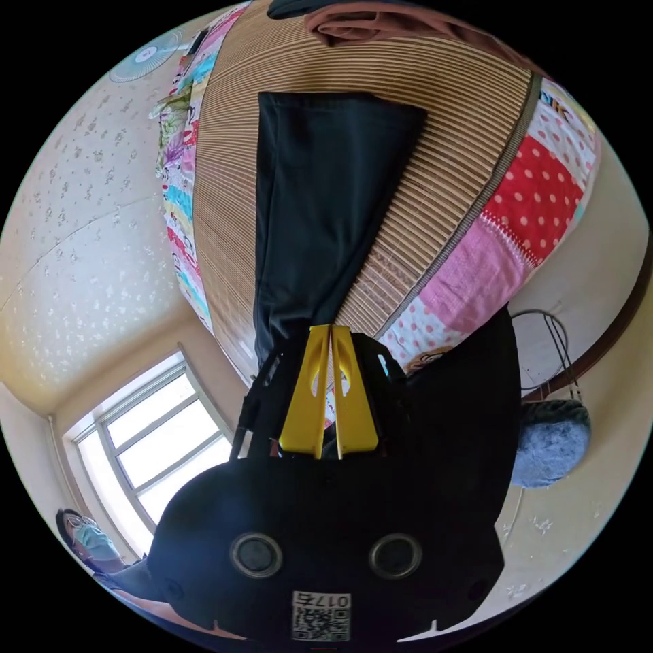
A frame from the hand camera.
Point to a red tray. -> Not in this picture.
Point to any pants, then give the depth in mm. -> (320,204), 152 millimetres
